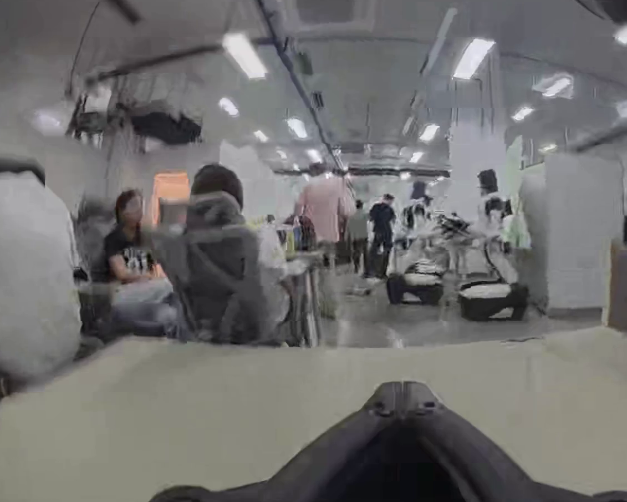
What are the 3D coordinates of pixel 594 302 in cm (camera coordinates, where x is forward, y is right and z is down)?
(236.7, 291.1, 57.4)

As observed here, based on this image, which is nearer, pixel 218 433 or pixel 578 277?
pixel 218 433

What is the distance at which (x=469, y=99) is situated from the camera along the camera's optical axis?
17.463ft

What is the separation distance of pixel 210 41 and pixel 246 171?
299.9cm

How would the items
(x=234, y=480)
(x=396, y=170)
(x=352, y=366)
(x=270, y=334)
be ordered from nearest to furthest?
(x=234, y=480) < (x=352, y=366) < (x=270, y=334) < (x=396, y=170)

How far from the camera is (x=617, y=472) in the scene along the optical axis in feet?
0.798

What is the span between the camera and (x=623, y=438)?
30.6 centimetres

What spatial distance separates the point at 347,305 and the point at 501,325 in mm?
1895

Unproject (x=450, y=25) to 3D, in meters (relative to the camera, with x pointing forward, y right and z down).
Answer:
(3.934, 1.974, -3.732)

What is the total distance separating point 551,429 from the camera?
16.61 inches

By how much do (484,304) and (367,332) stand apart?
3.825ft

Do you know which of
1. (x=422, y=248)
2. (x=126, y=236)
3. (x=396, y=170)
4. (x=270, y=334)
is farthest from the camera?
(x=396, y=170)

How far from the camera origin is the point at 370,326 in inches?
117.40

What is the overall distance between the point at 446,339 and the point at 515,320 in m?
0.920

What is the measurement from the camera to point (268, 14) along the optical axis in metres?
3.358

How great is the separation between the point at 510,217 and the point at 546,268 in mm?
673

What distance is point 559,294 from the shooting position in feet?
8.281

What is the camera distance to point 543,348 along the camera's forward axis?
809mm

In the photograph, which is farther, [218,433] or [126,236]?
[126,236]

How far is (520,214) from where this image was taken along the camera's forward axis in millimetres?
3261

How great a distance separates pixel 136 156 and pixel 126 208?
6.221 meters

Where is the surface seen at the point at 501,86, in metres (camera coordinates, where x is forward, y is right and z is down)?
(5.127, 3.690, -3.501)

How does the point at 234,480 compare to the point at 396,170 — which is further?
the point at 396,170
